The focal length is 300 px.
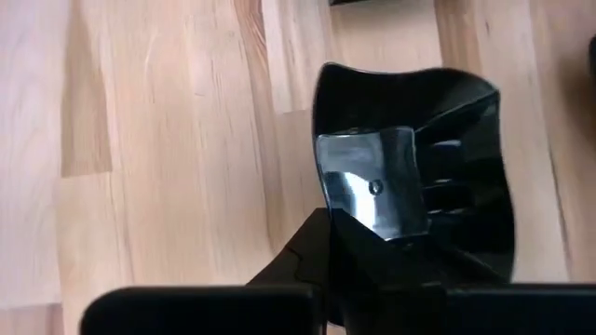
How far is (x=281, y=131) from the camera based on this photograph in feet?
0.510

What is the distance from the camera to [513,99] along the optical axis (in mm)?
144

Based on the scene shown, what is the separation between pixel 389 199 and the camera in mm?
133

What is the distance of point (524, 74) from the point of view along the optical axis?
143 millimetres

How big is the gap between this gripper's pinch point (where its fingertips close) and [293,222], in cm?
4.8

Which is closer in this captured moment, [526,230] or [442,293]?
[442,293]

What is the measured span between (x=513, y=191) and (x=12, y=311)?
27.5 cm

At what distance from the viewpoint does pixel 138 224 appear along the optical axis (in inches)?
6.42

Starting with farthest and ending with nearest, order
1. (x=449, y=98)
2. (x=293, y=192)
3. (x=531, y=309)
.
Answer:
(x=293, y=192)
(x=449, y=98)
(x=531, y=309)

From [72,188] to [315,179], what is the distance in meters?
0.136

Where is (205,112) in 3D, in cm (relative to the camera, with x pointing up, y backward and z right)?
(2.9, -16.0, -5.2)

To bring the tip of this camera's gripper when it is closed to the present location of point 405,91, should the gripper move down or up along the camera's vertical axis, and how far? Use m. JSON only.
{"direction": "up", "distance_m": 0.050}

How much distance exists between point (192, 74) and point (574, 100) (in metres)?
0.189

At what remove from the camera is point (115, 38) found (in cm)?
16.6

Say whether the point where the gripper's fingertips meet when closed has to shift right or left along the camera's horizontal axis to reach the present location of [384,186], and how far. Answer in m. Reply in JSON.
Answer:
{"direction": "right", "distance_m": 0.025}

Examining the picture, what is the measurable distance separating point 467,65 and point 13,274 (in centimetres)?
27.0

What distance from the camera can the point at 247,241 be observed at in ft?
0.513

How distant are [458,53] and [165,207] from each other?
0.169m

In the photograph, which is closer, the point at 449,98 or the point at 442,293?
the point at 442,293

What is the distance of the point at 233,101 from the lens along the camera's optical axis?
0.158 meters

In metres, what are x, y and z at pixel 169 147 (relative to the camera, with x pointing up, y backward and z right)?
(0.011, -0.162, -0.072)

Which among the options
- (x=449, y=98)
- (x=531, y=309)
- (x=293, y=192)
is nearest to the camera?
(x=531, y=309)

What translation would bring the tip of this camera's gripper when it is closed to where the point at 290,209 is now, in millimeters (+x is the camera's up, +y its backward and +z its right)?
(-3, -45, -17)

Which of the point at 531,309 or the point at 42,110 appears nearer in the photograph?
the point at 531,309

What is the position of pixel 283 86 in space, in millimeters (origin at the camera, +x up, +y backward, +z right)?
(42, -156, -10)

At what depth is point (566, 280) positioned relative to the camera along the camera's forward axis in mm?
139

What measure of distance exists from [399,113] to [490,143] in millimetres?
40
